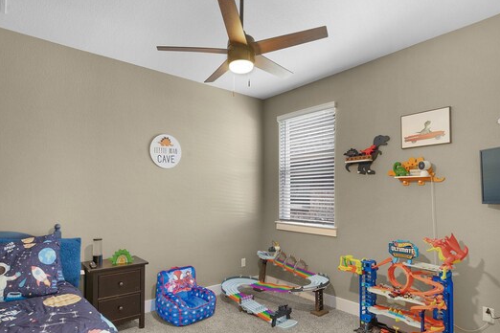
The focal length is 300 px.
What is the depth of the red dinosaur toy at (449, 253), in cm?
241.0
